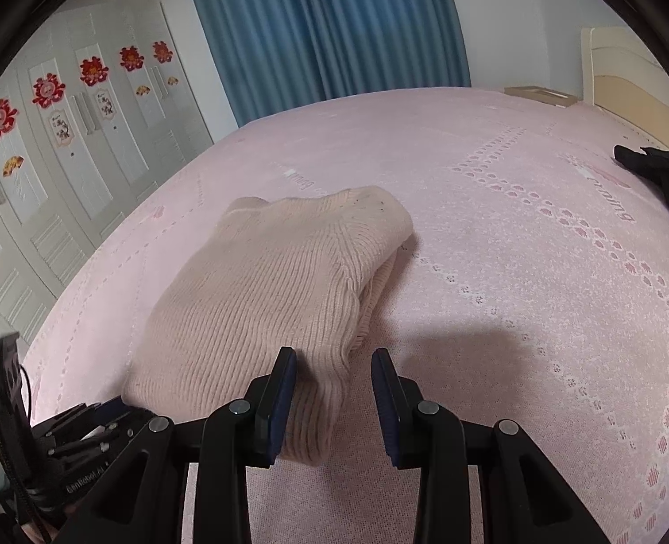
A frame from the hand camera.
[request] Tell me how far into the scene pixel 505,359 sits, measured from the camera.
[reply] About 14.8 cm.
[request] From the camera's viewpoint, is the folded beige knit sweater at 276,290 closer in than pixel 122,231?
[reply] Yes.
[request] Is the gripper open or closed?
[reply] The gripper is open.
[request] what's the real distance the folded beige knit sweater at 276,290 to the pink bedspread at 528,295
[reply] About 19.2 cm.
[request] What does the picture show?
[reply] A black two-fingered gripper is in front of a beige ribbed knit garment lying on a pink patterned bedspread, with blue curtains and decorated wardrobe doors behind.
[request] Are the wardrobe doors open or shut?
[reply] The wardrobe doors are shut.
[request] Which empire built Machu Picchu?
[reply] The Inca Empire
